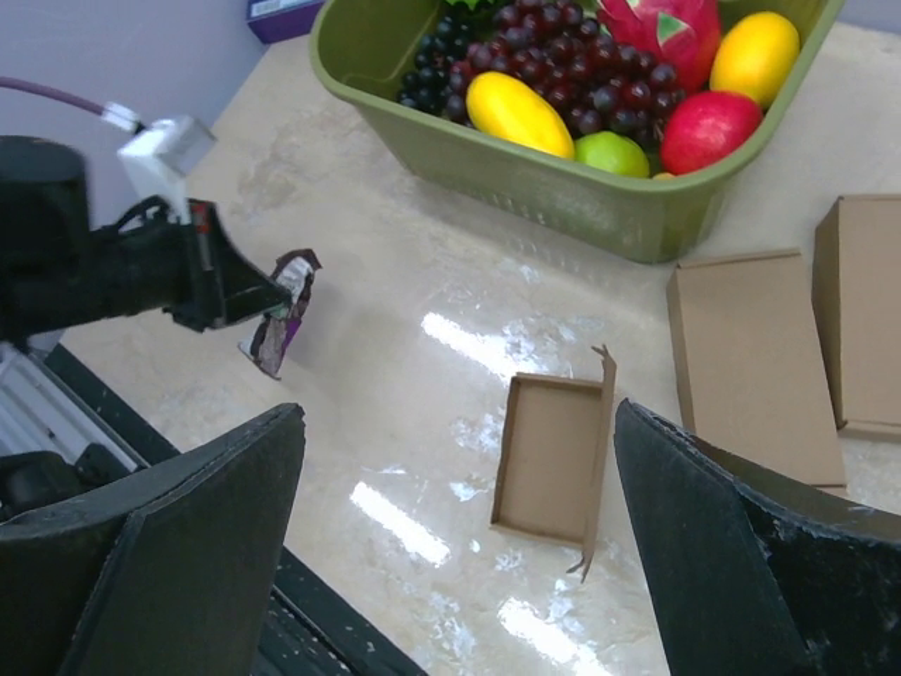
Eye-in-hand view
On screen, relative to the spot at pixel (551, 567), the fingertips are higher.
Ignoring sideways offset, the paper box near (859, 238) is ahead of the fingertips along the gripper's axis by 9.6 inches.
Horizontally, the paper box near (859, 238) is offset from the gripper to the right.
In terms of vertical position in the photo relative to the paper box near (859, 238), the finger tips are further down.
